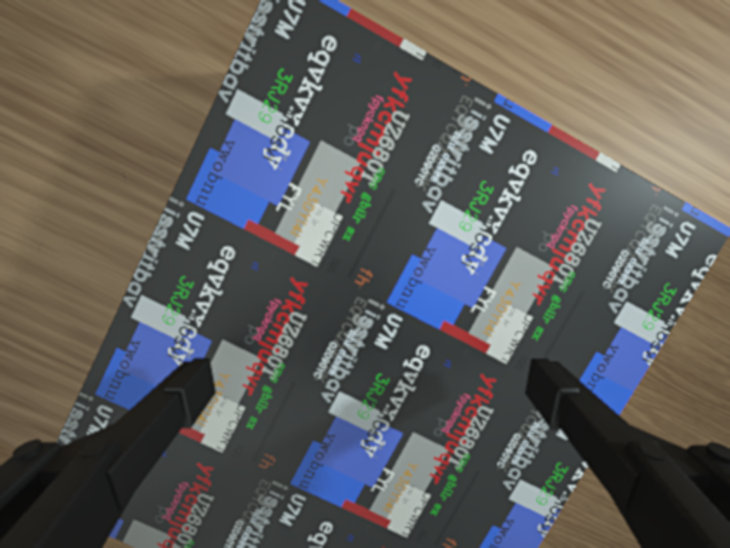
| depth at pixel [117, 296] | 18.6cm |
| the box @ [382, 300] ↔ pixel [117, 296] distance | 16.8cm |
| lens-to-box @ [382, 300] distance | 12.3cm |
